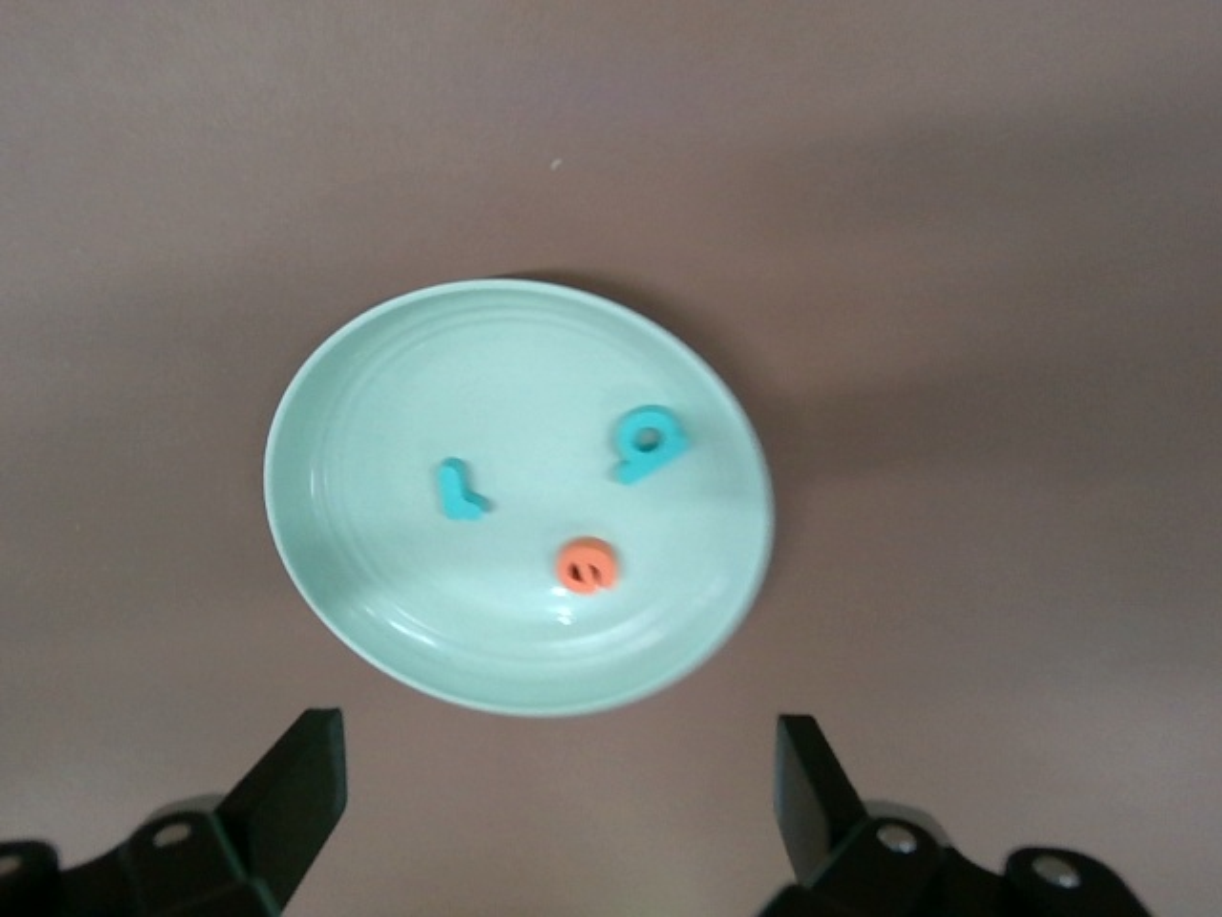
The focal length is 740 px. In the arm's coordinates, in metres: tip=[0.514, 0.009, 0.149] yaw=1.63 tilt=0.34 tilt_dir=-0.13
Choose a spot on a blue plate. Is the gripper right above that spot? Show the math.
Blue plate: at (520, 497)
Where the gripper would land: (609, 449)
Gap right in the image ≈ -0.037 m
Gap up in the image ≈ -0.023 m
Image right, in the arm's axes = (cos(yaw), sin(yaw)) = (cos(1.63), sin(1.63)) = (-0.059, 0.998)
Image up, in the arm's axes = (-sin(yaw), cos(yaw)) = (-0.998, -0.059)
Move = gap right · image right + gap up · image up = -0.037 · (-0.059, 0.998) + (-0.023) · (-0.998, -0.059) = (0.025, -0.036) m
New position = tip + move = (0.514, 0.009) + (0.025, -0.036) = (0.539, -0.027) m
Distance to move = √(0.025² + (-0.036)²) = 0.044 m
Lined up (within 0.02 m)? 0.044 ≥ 0.02, so no
